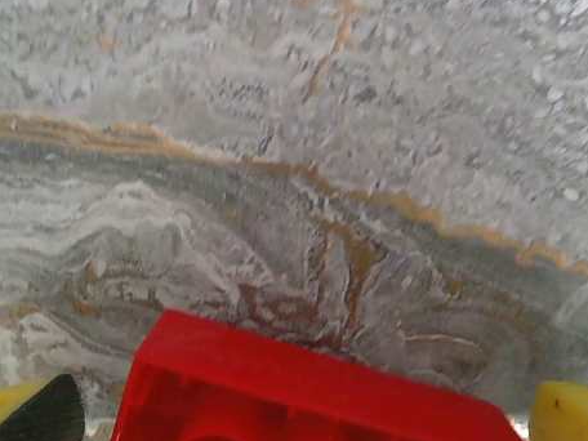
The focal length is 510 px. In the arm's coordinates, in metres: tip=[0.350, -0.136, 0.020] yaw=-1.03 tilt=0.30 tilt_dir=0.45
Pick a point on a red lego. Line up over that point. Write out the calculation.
Red lego: pixel (249, 431)
Going straight down, the gripper lands at: (300, 410)
Error right in the image: about -0.008 m
Error up in the image: about 0.008 m (measured in the arm's xy plane; from this camera angle, the point appears below the landing spot)
Image right, in the arm's axes = (cos(yaw), sin(yaw)) = (cos(-1.03), sin(-1.03)) = (0.515, -0.857)
Image up, in the arm's axes = (-sin(yaw), cos(yaw)) = (0.857, 0.515)
Move = error right * image right + error up * image up = -0.008 * (0.515, -0.857) + 0.008 * (0.857, 0.515) = (0.003, 0.011) m
Goal = tip + move = (0.350, -0.136) + (0.003, 0.011) = (0.353, -0.125) m
Length of the move = sqrt(0.003^2 + 0.011^2) = 0.011 m
Lined up already (within 0.02 m)? 0.011 < 0.02, so yes
